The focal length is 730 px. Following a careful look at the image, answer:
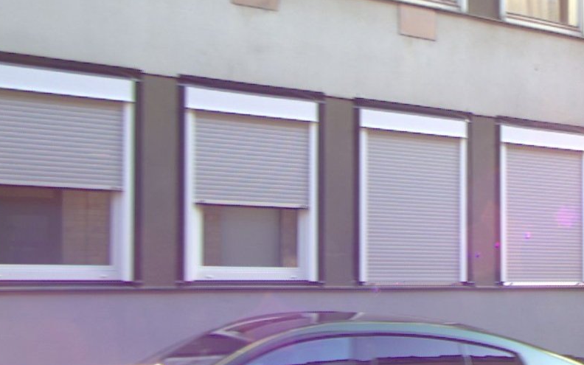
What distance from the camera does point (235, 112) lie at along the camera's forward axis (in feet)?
21.8

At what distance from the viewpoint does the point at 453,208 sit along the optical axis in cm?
719

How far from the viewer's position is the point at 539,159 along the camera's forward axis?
7614 millimetres

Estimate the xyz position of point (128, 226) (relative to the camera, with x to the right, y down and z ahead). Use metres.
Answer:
(-1.31, 0.37, 6.30)

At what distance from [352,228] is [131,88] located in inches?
87.0

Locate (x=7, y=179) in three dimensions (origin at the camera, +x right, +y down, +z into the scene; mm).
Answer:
(-2130, 5, 6061)

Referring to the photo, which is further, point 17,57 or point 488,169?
point 488,169

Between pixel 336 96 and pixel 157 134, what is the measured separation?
1659 millimetres

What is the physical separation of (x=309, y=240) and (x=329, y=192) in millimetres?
490

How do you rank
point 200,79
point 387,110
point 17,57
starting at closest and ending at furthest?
point 17,57 → point 200,79 → point 387,110

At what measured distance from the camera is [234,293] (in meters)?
6.44

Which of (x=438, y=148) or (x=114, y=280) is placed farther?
(x=438, y=148)

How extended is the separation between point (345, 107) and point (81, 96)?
2269 mm

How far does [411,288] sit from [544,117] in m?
2.41

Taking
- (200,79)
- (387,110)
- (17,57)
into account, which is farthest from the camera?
(387,110)

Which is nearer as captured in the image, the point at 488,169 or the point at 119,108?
the point at 119,108

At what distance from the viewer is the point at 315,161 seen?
6.77 m

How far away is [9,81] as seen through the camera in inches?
242

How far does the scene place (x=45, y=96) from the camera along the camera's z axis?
20.4 ft

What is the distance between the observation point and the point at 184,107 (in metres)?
6.52

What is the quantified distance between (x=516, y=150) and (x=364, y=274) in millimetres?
2169

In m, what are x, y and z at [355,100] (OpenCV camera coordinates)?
(0.62, -0.75, 7.07)

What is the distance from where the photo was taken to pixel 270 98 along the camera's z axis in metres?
6.74
